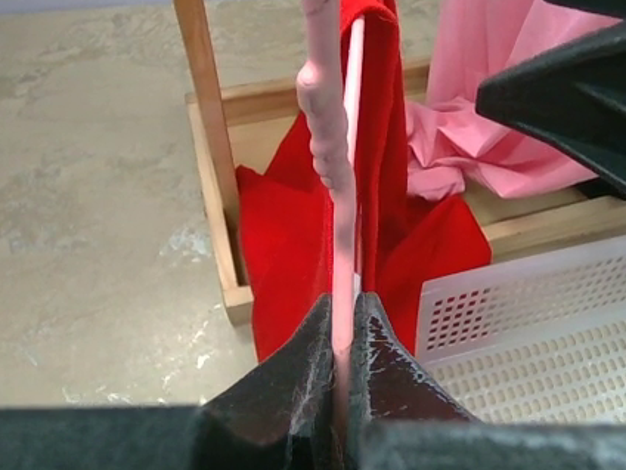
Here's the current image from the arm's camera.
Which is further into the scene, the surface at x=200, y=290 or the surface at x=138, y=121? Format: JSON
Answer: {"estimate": "surface at x=138, y=121"}
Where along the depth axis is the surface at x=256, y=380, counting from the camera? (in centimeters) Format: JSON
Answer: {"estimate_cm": 9.2}
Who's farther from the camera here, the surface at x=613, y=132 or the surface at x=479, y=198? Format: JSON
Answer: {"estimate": "surface at x=479, y=198"}
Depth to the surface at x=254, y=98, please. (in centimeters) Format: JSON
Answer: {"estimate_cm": 60.6}
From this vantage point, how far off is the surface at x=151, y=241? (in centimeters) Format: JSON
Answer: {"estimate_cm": 57.9}
